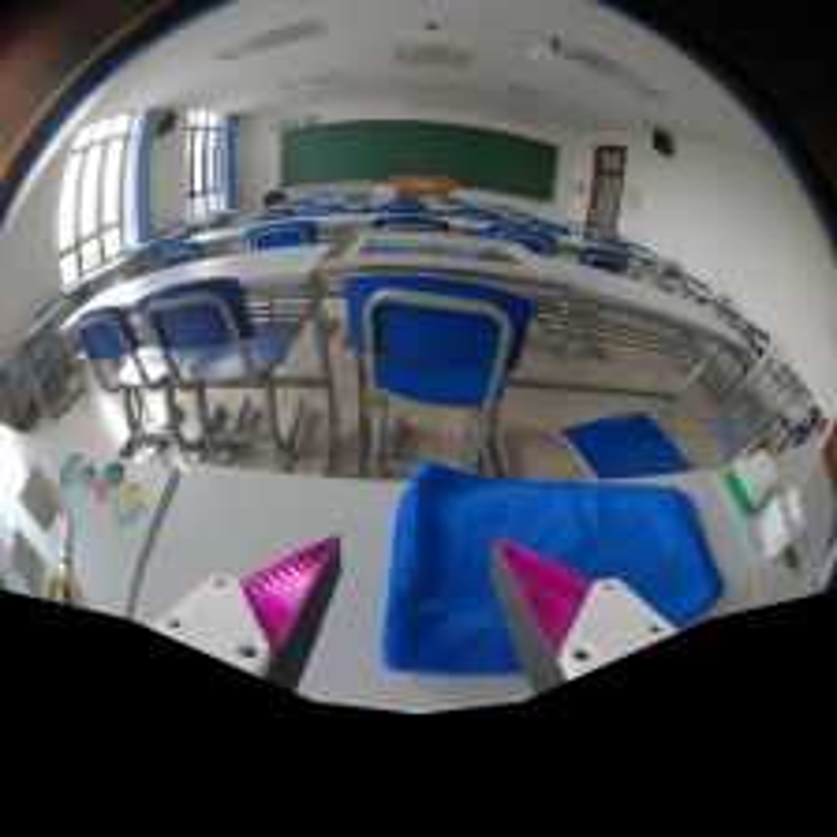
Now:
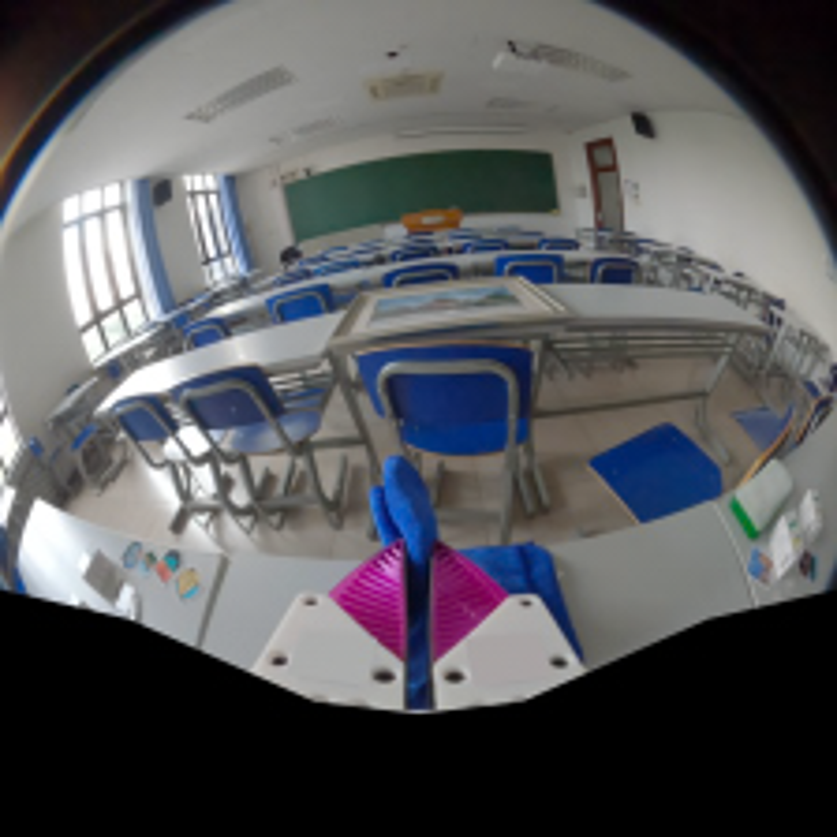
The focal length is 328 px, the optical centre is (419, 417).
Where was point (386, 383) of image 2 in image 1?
[373, 311]
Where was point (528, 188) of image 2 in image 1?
[526, 174]
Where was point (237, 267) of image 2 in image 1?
[219, 204]
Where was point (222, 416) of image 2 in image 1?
[187, 334]
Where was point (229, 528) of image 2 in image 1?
[176, 463]
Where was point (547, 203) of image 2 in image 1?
[542, 192]
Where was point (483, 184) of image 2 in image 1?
[482, 161]
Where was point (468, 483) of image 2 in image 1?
[428, 441]
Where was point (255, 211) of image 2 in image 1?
[250, 152]
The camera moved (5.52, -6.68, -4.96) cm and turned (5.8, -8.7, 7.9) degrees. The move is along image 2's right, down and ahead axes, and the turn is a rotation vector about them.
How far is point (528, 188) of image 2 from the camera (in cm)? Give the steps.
In image 1: (526, 174)
Lens distortion: too large to triangulate
Depth ≈ 527.4 cm
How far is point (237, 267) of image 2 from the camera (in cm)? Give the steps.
In image 1: (219, 204)
Lens distortion: too large to triangulate
Depth ≈ 558.6 cm
